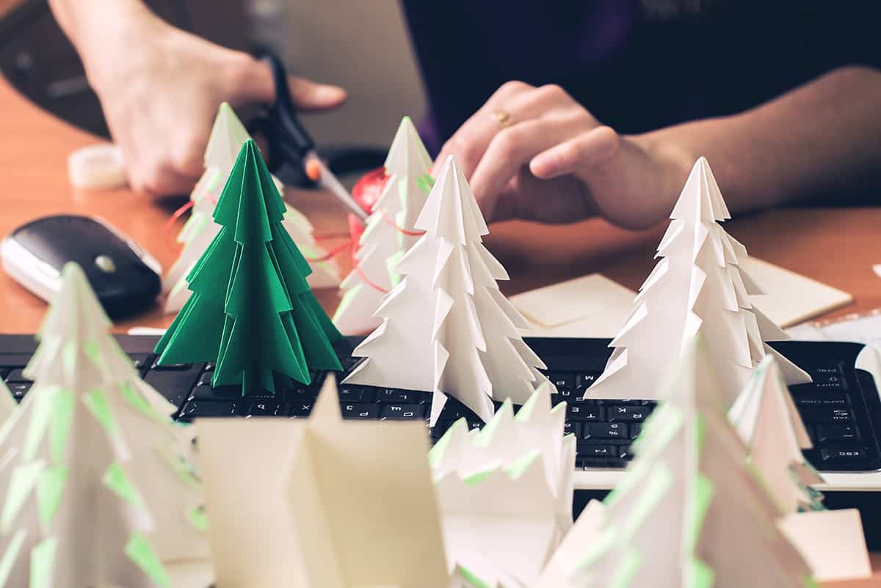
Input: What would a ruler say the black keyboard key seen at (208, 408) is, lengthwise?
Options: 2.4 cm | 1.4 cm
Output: 2.4 cm
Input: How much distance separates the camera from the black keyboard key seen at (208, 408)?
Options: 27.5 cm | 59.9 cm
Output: 59.9 cm
